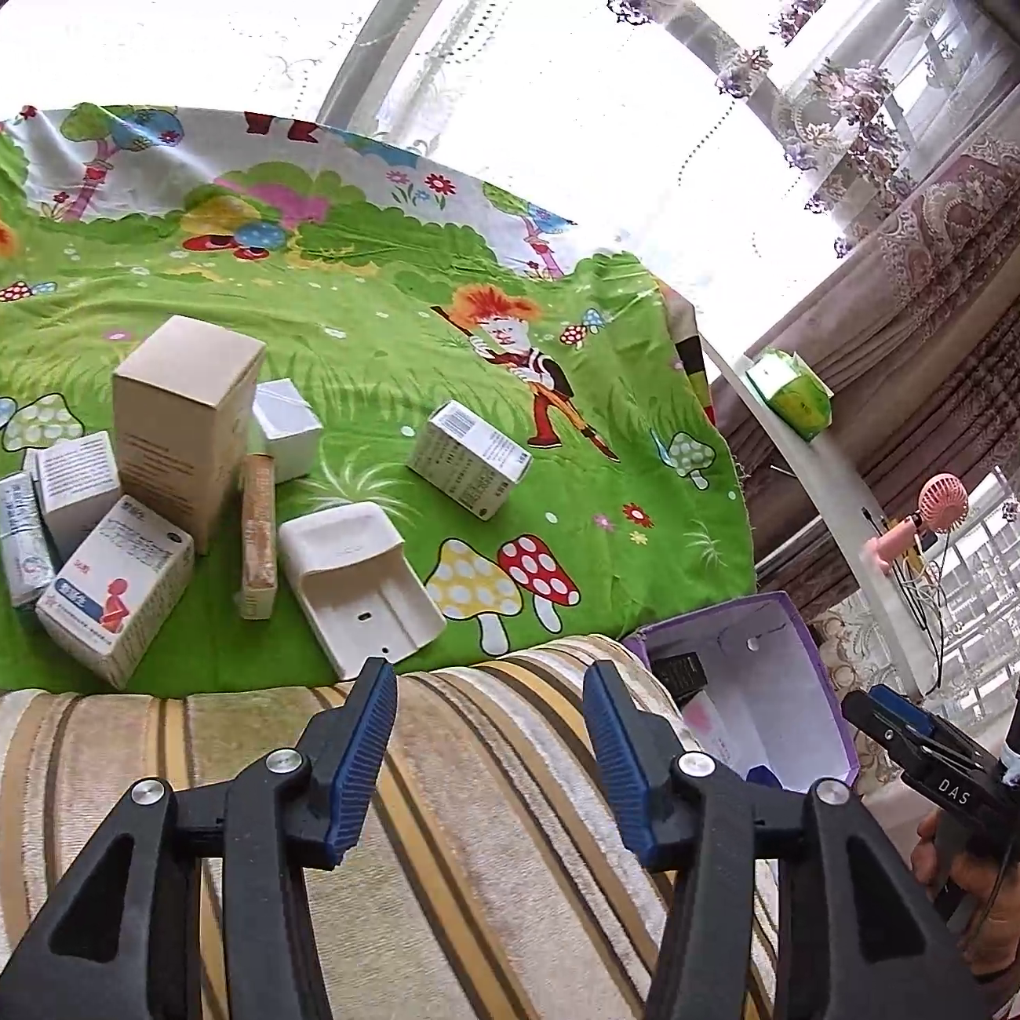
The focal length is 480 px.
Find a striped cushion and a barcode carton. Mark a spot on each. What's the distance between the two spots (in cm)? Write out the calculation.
Striped cushion: at (103, 785), depth ≈ 9.2 cm
Barcode carton: at (468, 468), depth ≈ 30.1 cm
Difference in the image plane ≈ 15.2 cm
Depth difference = 30.1 - 9.2 = 20.9 cm
Total distance = √(difference in the image plane² + depth difference²) = √(15.2² + 20.9²) = 25.8 cm
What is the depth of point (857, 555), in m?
0.477
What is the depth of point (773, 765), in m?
0.476
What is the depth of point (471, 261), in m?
0.529
